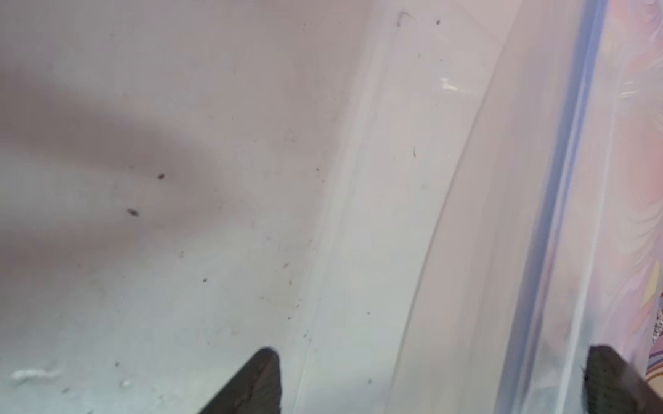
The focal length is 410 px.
- depth of the spot at x=264, y=377: 9.7 centimetres
- depth of the spot at x=81, y=233: 11.5 centimetres
- depth of the spot at x=630, y=402: 7.1 centimetres
- depth of the spot at x=321, y=204: 15.4 centimetres
- depth of the spot at x=206, y=260: 13.5 centimetres
